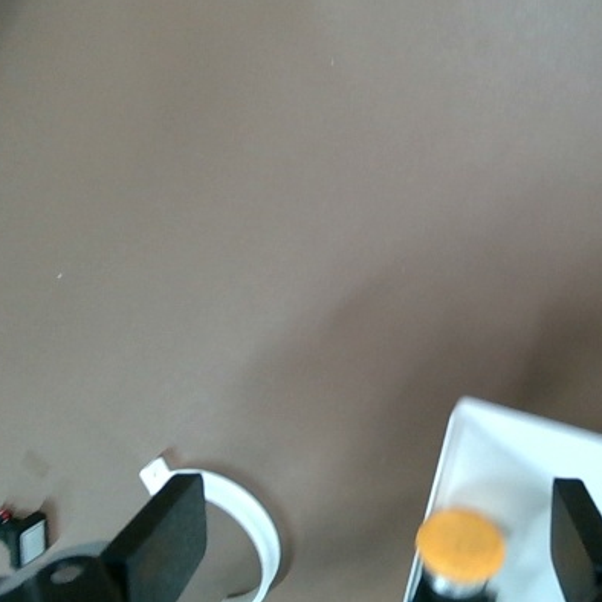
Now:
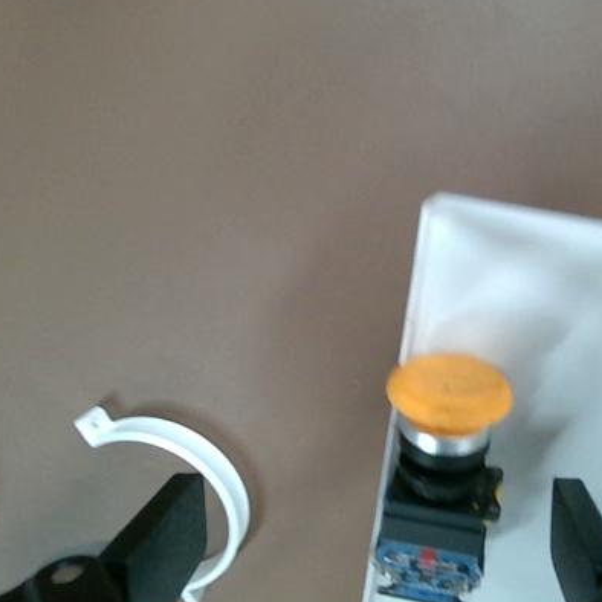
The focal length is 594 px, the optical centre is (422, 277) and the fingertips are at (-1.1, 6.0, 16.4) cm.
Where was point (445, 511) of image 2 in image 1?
out of view
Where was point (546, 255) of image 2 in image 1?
[540, 463]
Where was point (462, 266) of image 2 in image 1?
[477, 452]
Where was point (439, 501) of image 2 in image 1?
out of view
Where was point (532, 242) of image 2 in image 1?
[531, 453]
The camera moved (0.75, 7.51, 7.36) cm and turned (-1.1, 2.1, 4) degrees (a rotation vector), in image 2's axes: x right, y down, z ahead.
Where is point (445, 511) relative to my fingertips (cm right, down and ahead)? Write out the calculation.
Match in image 1: out of view, so can't triangulate
Depth ≈ 18.7 cm
Right of the camera = (x - centre x) · depth / focal length = (445 - 422) · 18.7 / 594 = 0.7 cm
Down from the camera = (y - centre y) · depth / focal length = (511 - 277) · 18.7 / 594 = 7.4 cm
From the fingertips = (right, down, depth) - fingertips = (0.7, 7.4, 18.7) - (-1.1, 6.0, 16.4) = (1.8, 1.4, 2.3) cm
Would the fingertips close on that exact spot? no
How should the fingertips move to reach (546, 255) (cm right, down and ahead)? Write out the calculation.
Match in image 1: (540, 463)
Lens distortion: small
Corrected for the turn = (540, 463) rotated by (1.1, -2.1, -4) degrees = (529, 442)
Parallax in y = 442 - 255 = 187 px
Pixels from centre = 442 - 277 = 165 px
Depth = (focal length · move down - pixels from centre · move ahead) / parallax = (594 · 7.51 - 165 · 7.36) / 187 = (4460.94 - 1214.4) / 187 = 3246.54 / 187 = 17.4 cm
Right of the camera = (x - centre x) · depth / focal length = (546 - 422) · 17.4 / 594 = 3.6 cm
Down from the camera = (y - centre y) · depth / focal length = (255 - 277) · 17.4 / 594 = -0.6 cm
From the fingertips = (right, down, depth) - fingertips = (3.6, -0.6, 17.4) - (-1.1, 6.0, 16.4) = (4.7, -6.6, 1.0) cm
Would the fingertips close on that exact spot? no
